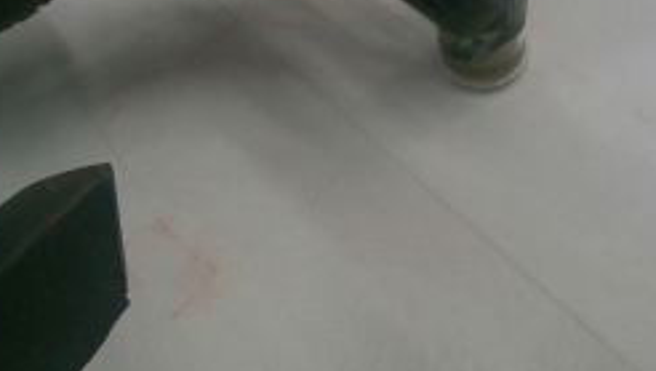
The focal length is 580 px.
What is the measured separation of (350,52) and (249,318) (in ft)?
0.45

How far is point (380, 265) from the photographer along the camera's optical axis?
0.22 metres

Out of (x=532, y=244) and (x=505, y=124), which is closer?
(x=532, y=244)

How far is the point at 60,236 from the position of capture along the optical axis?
0.246 feet

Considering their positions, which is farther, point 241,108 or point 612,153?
point 241,108

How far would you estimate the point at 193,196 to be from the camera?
10.12 inches

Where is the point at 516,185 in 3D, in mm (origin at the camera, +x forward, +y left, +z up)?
(229, -75, 0)

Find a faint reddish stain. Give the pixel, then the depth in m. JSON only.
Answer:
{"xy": [190, 276], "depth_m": 0.237}

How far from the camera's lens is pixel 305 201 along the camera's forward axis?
24.5 centimetres

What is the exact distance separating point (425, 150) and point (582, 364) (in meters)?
0.10

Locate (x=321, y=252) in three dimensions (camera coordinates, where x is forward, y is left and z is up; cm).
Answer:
(23.1, 0.2, -2.6)

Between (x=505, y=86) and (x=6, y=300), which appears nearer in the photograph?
(x=6, y=300)

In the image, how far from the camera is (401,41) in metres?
0.28

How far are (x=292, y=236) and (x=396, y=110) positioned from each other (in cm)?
7.4

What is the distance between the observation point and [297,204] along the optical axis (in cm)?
24.4

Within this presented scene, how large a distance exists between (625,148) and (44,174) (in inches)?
10.26

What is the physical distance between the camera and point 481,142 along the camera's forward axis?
24.2 cm

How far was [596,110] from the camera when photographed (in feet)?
0.79
